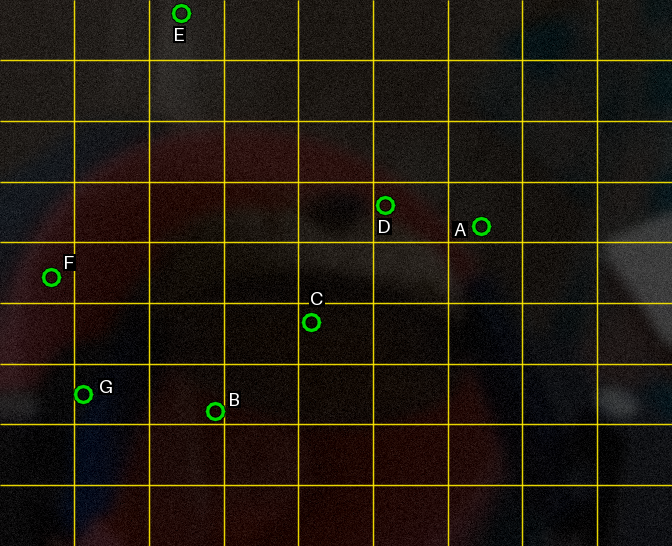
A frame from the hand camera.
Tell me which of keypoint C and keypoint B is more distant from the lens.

keypoint B

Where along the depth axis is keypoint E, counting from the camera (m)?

0.650

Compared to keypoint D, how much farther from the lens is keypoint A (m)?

0.403

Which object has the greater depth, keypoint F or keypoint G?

keypoint F

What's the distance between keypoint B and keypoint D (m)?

0.190

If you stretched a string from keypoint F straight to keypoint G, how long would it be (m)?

0.162

